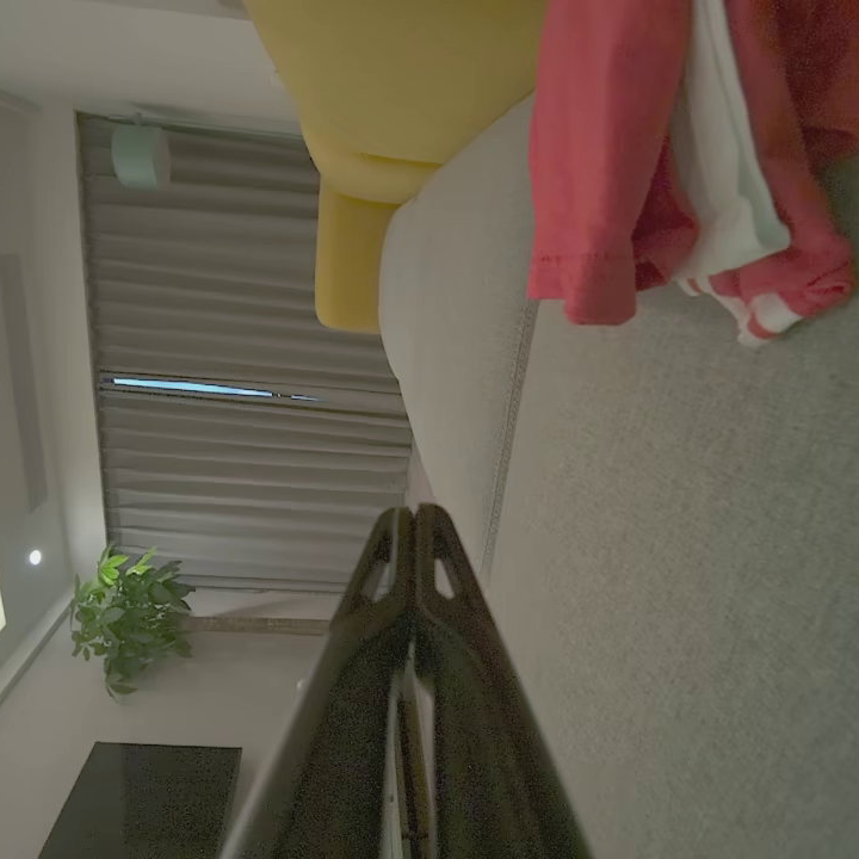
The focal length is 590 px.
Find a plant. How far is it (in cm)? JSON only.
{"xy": [124, 613], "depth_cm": 326.7}
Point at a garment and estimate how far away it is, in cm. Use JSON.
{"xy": [691, 155], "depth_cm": 15.5}
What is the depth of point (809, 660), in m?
0.145
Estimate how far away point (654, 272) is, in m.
0.175
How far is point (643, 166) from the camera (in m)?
0.151
